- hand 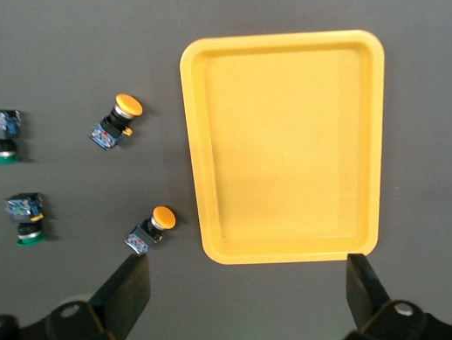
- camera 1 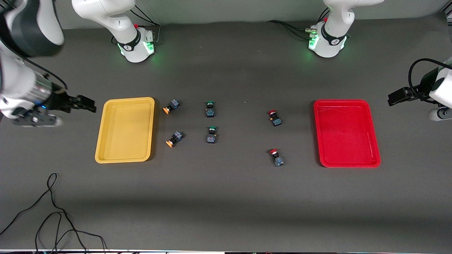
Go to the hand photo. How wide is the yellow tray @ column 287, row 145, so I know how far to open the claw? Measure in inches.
10.5in
